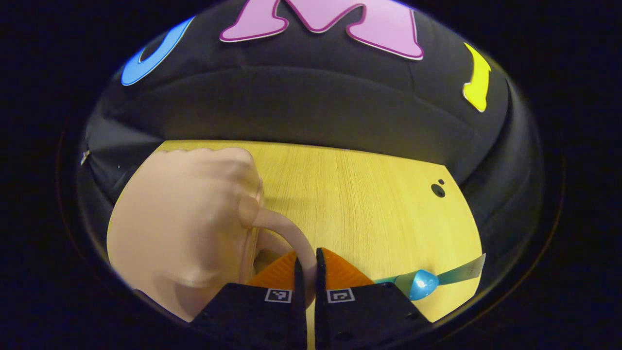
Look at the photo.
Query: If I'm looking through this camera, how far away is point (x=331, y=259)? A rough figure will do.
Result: about 11 cm
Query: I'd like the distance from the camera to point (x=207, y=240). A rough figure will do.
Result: about 8 cm
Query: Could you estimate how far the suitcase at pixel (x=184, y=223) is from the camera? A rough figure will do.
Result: about 8 cm
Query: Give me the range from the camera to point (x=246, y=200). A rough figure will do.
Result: about 13 cm
